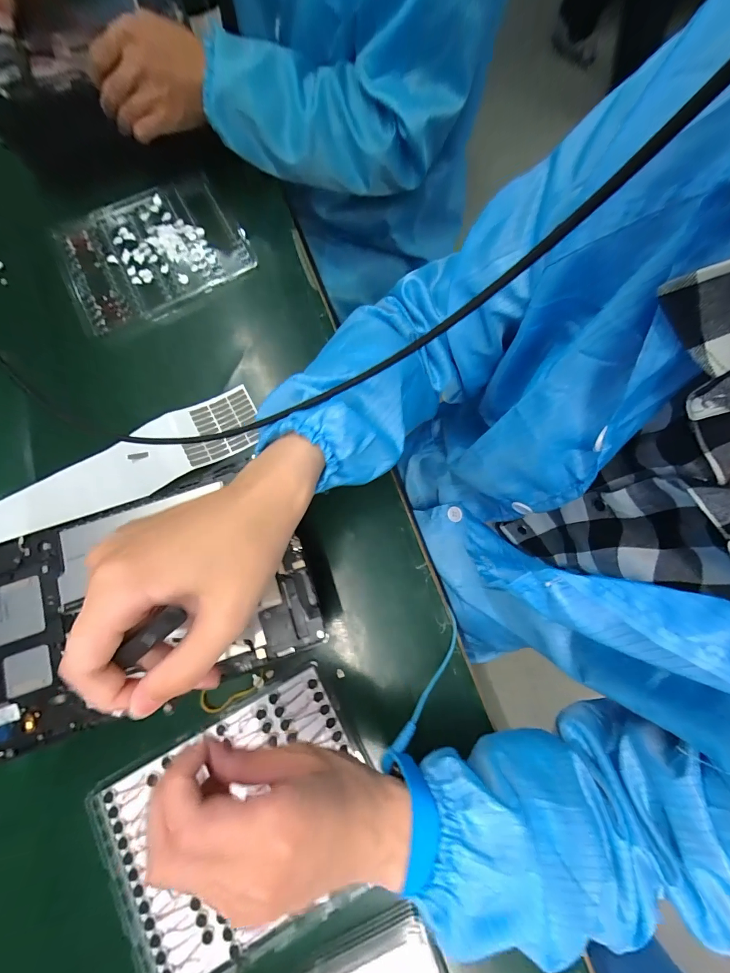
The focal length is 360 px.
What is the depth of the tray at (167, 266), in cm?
42.8
